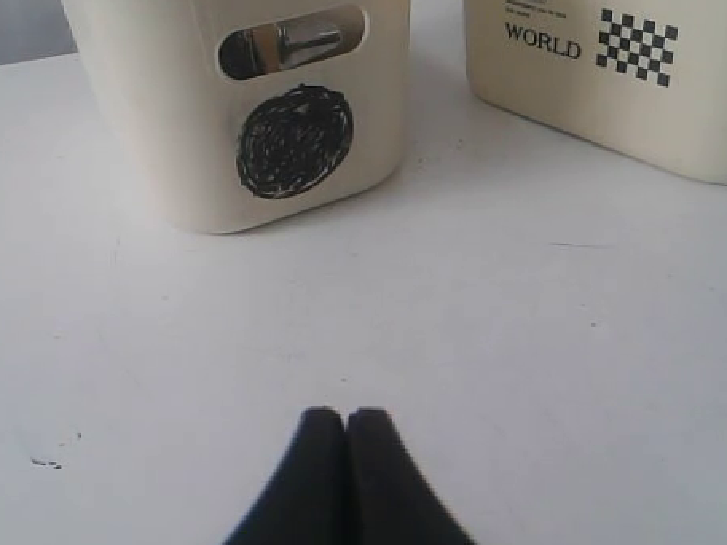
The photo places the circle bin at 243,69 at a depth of 37.5cm.
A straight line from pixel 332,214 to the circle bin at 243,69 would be 10.5cm long.
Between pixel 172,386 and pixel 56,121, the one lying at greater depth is pixel 56,121.
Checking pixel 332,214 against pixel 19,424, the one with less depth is pixel 19,424.
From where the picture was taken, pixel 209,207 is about 41.2cm away.
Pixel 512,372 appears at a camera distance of 33.9cm.
